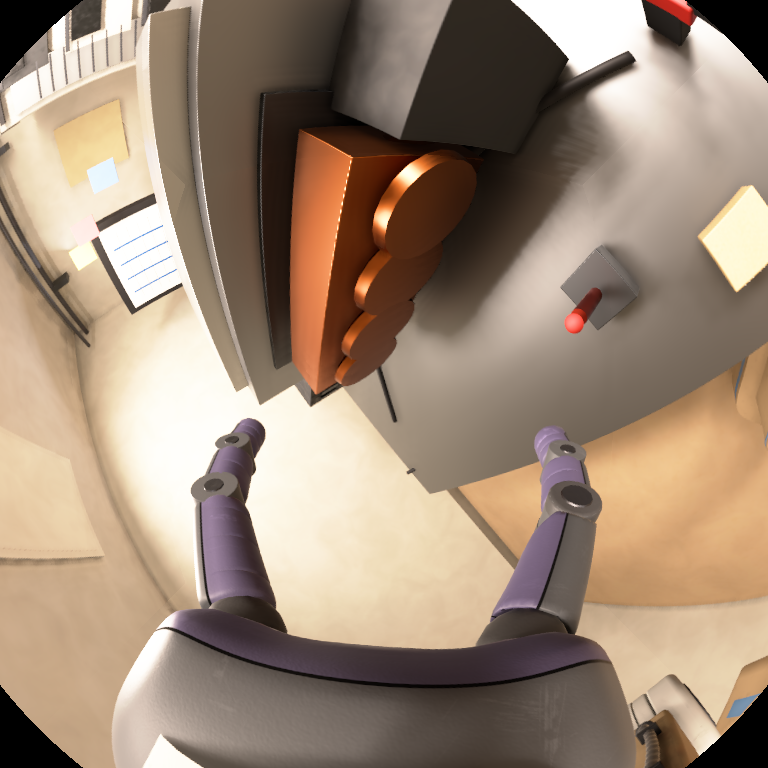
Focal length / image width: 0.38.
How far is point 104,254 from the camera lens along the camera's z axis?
1.478 metres

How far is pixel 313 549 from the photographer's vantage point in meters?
2.318

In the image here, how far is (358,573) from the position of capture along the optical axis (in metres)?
2.309

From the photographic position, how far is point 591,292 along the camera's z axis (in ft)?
1.124

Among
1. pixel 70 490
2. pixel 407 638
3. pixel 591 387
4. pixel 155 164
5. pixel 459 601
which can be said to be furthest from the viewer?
pixel 459 601

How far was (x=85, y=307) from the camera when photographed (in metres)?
2.317

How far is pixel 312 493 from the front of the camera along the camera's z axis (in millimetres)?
2548

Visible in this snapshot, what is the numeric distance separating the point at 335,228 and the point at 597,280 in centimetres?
40.2

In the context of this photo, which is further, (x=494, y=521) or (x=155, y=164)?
(x=494, y=521)

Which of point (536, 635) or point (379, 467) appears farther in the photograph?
point (379, 467)

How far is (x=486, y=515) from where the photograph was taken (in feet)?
9.002

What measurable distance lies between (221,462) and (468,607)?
131.07 inches

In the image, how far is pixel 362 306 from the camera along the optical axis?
1.567 feet

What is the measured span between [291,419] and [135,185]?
3.202m

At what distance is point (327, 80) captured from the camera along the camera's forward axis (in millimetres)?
237

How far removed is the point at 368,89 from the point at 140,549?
3.397m

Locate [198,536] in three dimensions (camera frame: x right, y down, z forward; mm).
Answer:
(-50, 41, 60)

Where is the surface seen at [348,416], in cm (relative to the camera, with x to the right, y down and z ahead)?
(-36.2, 33.1, 297.3)

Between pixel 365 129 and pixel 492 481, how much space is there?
102.03 inches

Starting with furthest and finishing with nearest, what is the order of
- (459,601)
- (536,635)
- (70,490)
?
(459,601), (70,490), (536,635)

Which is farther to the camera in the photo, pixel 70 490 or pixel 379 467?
pixel 379 467

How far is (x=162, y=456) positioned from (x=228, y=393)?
0.974m

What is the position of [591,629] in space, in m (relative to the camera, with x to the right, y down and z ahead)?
(2.010, 2.378, 1.613)
